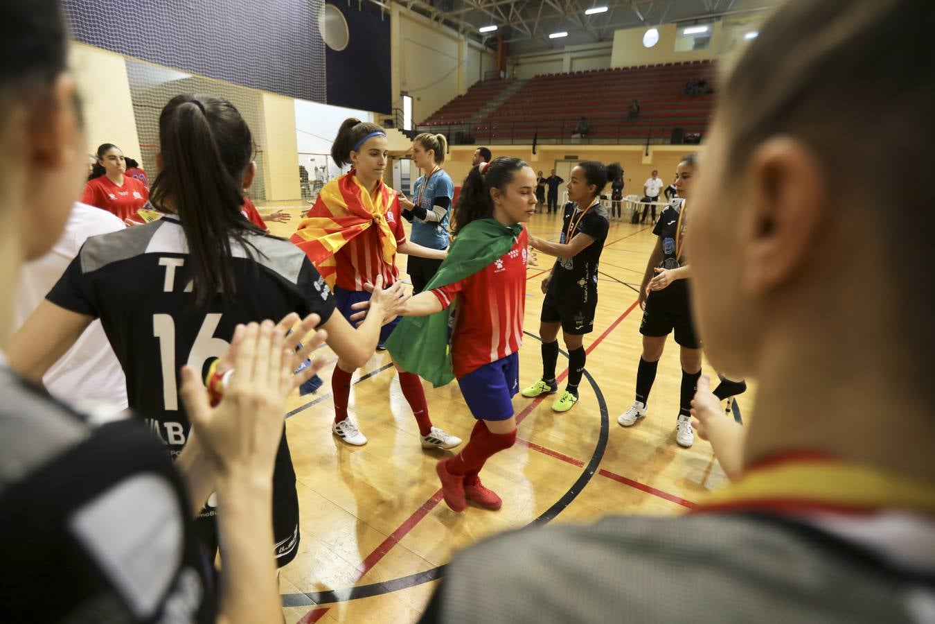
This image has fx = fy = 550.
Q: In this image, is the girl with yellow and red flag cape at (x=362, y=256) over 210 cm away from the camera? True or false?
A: true
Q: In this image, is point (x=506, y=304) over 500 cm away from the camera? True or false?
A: false
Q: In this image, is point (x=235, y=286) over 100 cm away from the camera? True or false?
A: true
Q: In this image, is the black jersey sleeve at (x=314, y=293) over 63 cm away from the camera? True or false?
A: true
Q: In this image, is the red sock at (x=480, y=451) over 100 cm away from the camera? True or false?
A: true
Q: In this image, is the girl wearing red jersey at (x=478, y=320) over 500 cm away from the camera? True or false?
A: false
